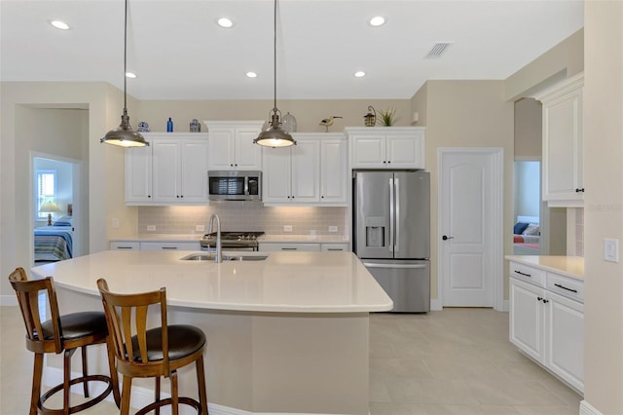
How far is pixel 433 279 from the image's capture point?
4301 mm

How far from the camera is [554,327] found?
2.45 meters

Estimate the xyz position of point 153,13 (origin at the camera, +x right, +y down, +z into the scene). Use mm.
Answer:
(-1390, -1706, 2811)

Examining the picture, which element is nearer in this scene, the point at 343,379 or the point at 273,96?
the point at 343,379

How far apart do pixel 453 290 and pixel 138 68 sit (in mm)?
4950

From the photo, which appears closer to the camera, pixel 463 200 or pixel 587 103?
pixel 587 103

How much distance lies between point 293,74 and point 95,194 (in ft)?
10.1

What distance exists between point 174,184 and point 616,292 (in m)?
4.79

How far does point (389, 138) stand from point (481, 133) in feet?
3.96

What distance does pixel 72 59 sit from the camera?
12.1 ft

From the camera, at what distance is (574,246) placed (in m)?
2.98

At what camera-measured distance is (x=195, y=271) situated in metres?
2.17

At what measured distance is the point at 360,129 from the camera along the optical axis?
14.3 ft

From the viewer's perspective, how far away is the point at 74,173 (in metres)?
5.75

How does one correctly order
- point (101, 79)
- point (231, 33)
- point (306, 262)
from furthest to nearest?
point (101, 79), point (231, 33), point (306, 262)

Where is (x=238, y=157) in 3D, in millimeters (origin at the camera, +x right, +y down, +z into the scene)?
(-1035, -715, 4566)

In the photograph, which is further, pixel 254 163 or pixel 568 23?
pixel 254 163

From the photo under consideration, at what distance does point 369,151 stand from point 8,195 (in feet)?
16.1

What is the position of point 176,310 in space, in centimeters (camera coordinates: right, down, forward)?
(-85, 65, 202)

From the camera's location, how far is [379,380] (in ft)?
8.44

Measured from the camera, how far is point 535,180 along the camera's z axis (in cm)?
685

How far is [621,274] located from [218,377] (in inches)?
96.0

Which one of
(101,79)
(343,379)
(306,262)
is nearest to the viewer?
(343,379)
